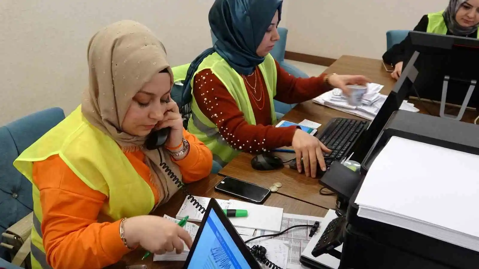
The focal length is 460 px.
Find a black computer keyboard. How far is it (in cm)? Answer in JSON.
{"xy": [337, 140], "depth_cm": 152.0}
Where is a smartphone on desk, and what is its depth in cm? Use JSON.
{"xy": [243, 190], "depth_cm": 131.7}
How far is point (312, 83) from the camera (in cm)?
187.7
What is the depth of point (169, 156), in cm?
133.9
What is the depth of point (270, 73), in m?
1.87
